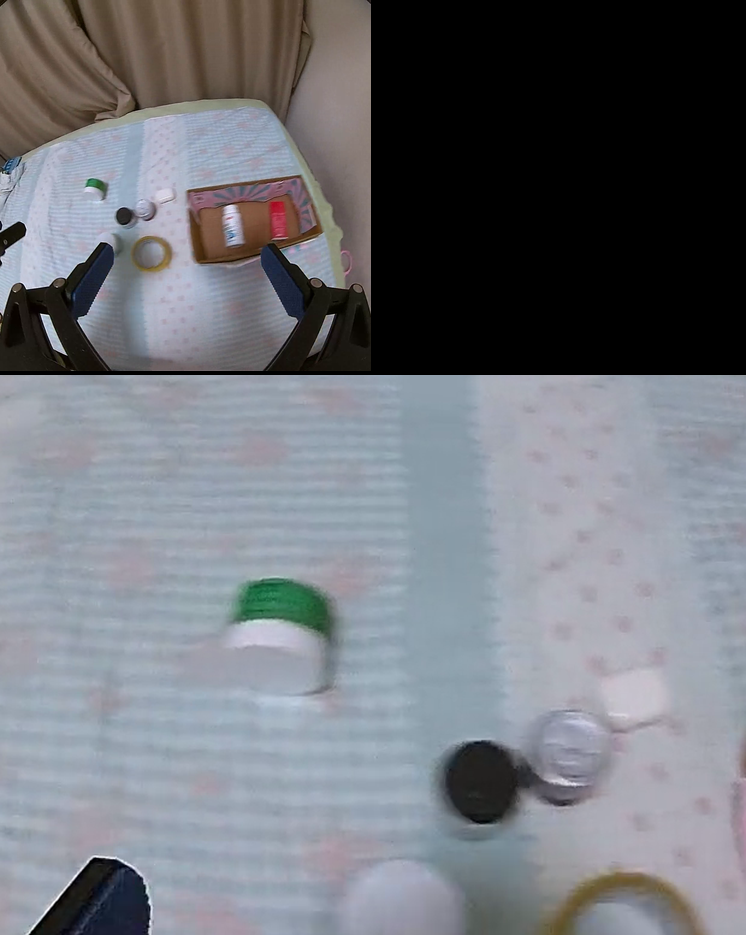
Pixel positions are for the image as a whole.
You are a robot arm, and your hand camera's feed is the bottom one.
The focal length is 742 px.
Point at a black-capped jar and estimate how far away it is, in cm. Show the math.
Location: (481, 780)
Endpoints: (442, 762), (518, 801)
Size in the image = √((518 - 442)² + (801 - 762)²) = 85 px
True size ≈ 5.2 cm
Depth = focal length × true size / size in the image = 742 × 5.2 / 85 = 45.4 cm
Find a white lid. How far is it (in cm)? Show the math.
Location: (403, 918)
Endpoints: (339, 918), (467, 918)
Size in the image = 467 - 339 = 128 px
True size ≈ 7.4 cm
Depth = focal length × true size / size in the image = 742 × 7.4 / 128 = 42.9 cm
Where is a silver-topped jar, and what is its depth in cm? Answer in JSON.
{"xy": [568, 756], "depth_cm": 47.2}
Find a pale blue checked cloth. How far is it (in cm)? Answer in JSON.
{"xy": [103, 838], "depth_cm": 43.6}
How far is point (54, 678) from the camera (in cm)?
49.1
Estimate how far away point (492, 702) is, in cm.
52.2
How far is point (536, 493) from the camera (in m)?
0.626
